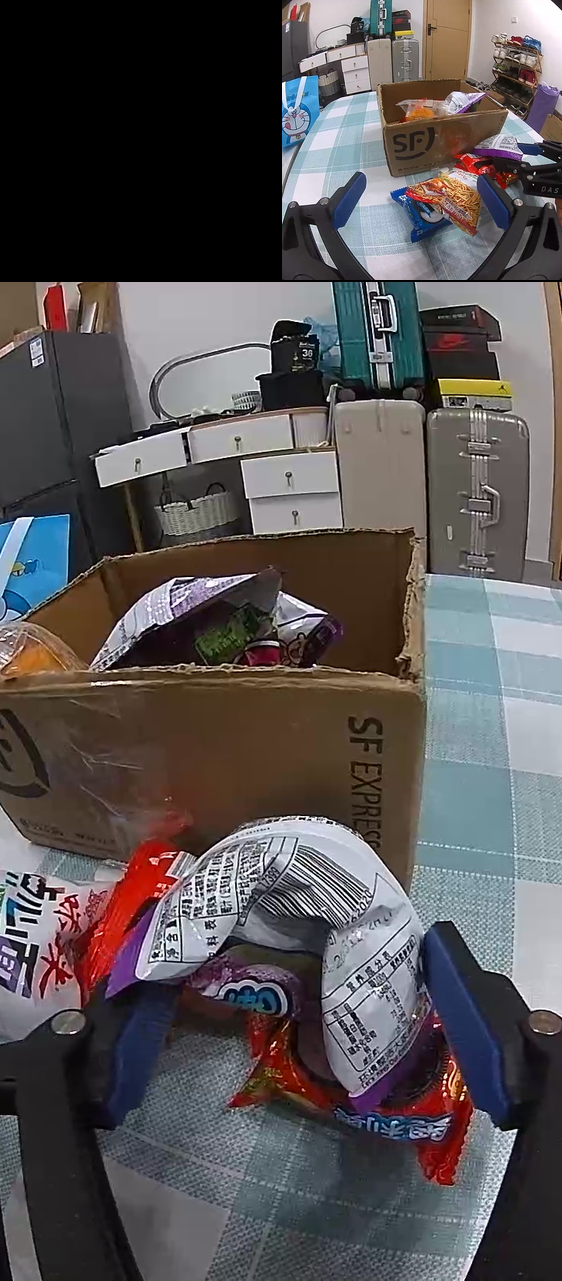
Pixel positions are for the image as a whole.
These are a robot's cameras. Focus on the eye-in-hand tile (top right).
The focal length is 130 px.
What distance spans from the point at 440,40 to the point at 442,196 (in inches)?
119.02

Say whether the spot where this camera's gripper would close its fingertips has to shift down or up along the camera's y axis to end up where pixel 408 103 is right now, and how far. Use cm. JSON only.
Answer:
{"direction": "up", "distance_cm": 8.4}

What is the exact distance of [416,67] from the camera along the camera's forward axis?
1.978 metres

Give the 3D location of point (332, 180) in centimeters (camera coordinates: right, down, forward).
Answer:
(-19.8, 9.3, 23.7)

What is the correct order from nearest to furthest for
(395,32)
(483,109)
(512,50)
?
1. (483,109)
2. (512,50)
3. (395,32)

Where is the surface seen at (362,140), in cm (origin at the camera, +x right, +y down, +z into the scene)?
(-16.8, 0.1, 34.8)

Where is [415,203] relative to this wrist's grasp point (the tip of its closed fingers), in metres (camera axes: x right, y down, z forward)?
(-0.008, 0.067, 0.054)

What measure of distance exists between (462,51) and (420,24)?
1.138 m

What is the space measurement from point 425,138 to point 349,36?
2322 millimetres

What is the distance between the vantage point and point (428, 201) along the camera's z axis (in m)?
0.151

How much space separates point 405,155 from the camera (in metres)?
0.222

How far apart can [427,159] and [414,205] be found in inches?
3.61

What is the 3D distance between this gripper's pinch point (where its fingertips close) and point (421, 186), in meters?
0.049

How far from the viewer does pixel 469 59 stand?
8.412 ft

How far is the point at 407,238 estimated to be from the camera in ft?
0.550

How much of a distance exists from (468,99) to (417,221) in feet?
0.720

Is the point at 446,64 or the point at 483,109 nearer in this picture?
the point at 483,109

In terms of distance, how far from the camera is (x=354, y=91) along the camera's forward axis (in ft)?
6.354

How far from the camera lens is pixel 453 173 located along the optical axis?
0.567ft

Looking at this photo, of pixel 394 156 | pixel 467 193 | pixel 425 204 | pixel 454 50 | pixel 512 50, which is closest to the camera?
pixel 467 193

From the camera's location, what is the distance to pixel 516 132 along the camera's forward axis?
393 millimetres

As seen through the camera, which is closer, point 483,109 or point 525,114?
point 483,109

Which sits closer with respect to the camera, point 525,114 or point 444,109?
point 444,109

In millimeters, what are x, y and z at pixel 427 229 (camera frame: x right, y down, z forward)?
(9, 128, 157)

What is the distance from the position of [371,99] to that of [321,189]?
1.522ft

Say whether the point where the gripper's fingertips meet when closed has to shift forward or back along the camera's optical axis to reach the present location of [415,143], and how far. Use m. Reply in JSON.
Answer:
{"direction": "forward", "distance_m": 0.076}

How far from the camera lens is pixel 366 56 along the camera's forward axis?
1.602 meters
